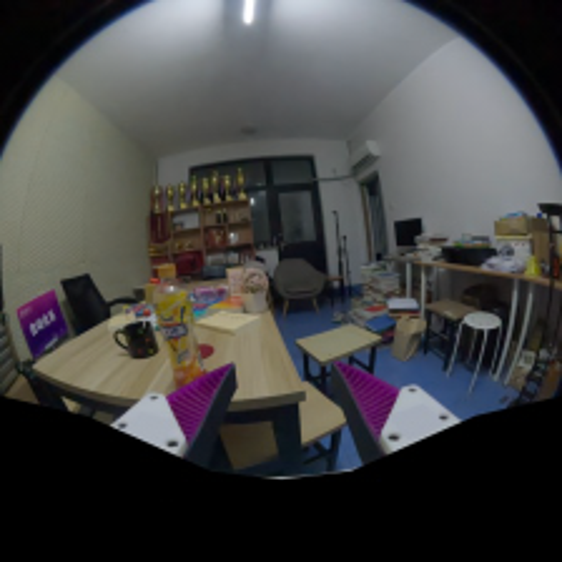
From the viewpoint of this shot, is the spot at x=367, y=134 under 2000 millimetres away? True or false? false
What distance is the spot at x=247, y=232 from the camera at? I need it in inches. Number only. 147.8
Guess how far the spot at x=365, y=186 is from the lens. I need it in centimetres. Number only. 391.9
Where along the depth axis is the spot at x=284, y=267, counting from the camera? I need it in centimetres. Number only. 344.7
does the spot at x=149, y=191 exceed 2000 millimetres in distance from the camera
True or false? true
